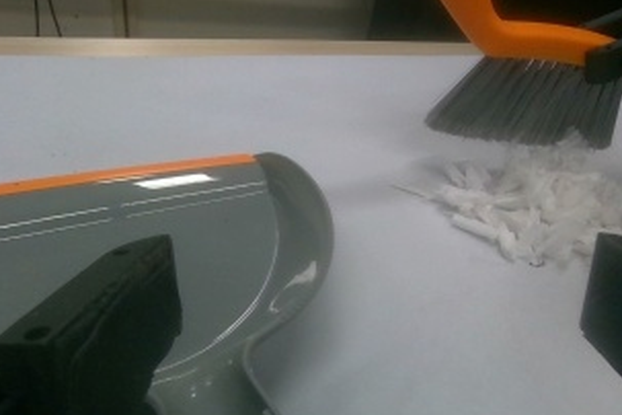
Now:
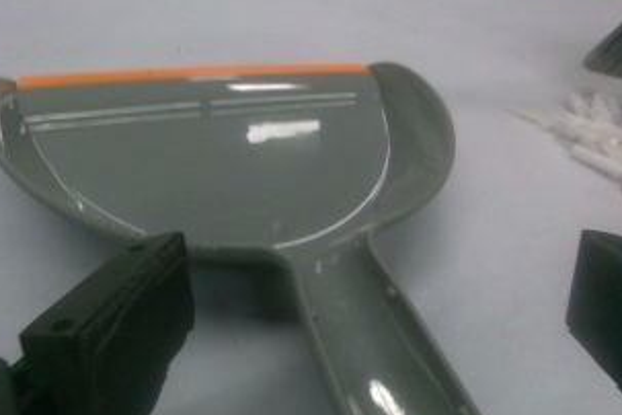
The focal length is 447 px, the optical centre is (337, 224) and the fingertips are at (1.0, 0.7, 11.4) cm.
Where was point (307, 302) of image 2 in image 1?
out of view
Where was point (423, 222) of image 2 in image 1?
[313, 317]
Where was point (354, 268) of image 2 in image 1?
[228, 391]
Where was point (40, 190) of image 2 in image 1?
out of view
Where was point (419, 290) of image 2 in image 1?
[309, 391]
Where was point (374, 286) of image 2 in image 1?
[249, 410]
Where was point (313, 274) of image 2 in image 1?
[187, 401]
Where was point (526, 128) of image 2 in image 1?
[410, 201]
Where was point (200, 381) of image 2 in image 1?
out of view
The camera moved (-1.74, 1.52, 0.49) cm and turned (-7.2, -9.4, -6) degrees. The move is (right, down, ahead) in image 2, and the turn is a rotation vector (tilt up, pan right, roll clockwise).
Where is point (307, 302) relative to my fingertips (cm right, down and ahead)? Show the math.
Same point in image 1: out of view, so can't triangulate
Depth ≈ 11.3 cm
Right of the camera = (x - centre x) × depth / focal length = (307 - 337) × 11.3 / 447 = -0.8 cm
Down from the camera = (y - centre y) × depth / focal length = (302 - 224) × 11.3 / 447 = 2.0 cm
From the fingertips = (right, down, depth) - fingertips = (-0.8, 2.0, 11.3) - (1.0, 0.7, 11.4) = (-1.8, 1.3, -0.1) cm
Would closing now pinch that exact spot? maybe
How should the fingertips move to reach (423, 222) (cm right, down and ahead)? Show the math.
Same point in image 1: (313, 317)
Lens distortion: small
Corrected for the turn = (313, 317) rotated by (7.2, 9.4, 6) degrees = (380, 261)
Parallax in x = 380 - 423 = -43 px
Pixels from centre = 380 - 337 = 43 px
Depth = (focal length × move right - pixels from centre × move ahead) / parallax = (447 × (-1.74) - 43 × 0.49) / (-43) = (-777.78 - 21.07) / (-43) = -798.85 / (-43) = 18.6 cm
Right of the camera = (x - centre x) × depth / focal length = (423 - 337) × 18.6 / 447 = 3.6 cm
Down from the camera = (y - centre y) × depth / focal length = (222 - 224) × 18.6 / 447 = -0.1 cm
From the fingertips = (right, down, depth) - fingertips = (3.6, -0.1, 18.6) - (1.0, 0.7, 11.4) = (2.6, -0.8, 7.2) cm
Would closing now pinch that exact spot? no
